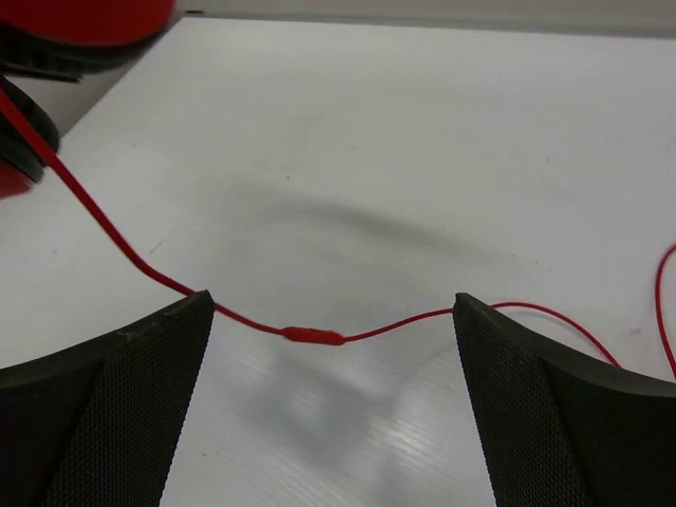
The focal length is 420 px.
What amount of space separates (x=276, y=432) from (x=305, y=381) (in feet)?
0.138

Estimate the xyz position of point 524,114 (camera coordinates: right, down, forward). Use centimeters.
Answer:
(17.5, -13.5, 40.8)

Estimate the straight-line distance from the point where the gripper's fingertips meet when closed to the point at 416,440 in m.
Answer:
0.180

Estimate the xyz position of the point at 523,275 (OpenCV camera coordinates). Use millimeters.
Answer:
(137, 19, 322)

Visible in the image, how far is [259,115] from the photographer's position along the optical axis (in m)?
0.521

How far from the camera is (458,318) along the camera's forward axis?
0.479 feet

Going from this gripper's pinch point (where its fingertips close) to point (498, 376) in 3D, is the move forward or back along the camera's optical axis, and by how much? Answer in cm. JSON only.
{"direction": "back", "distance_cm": 4.2}

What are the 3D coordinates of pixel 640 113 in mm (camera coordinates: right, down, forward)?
(266, -124, 372)

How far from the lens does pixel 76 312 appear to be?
1.402 feet

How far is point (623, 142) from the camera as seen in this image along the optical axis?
0.361 m

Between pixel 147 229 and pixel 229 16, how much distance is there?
0.437 m

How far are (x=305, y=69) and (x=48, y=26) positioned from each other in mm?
469

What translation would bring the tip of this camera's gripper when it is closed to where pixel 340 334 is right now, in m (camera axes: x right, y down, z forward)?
(0.000, 0.049, 0.188)

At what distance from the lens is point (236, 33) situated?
25.72 inches

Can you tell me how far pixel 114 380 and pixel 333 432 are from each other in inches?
9.32

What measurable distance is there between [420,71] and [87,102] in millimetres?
564

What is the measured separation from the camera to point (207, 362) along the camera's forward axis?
0.355 m

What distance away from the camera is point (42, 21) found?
11.6cm

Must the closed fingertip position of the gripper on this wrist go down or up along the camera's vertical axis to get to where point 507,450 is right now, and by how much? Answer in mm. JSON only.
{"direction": "down", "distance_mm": 30}

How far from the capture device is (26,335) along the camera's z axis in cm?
42.8

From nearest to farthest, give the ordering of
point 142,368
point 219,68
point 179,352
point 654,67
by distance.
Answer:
1. point 142,368
2. point 179,352
3. point 654,67
4. point 219,68

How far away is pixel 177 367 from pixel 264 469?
8.44 inches

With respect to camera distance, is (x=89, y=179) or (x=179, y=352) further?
(x=89, y=179)

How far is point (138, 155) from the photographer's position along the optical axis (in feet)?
1.792

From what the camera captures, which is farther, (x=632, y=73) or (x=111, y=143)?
(x=111, y=143)

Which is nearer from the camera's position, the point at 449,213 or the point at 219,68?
the point at 449,213

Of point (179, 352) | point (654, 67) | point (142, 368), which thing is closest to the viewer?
point (142, 368)
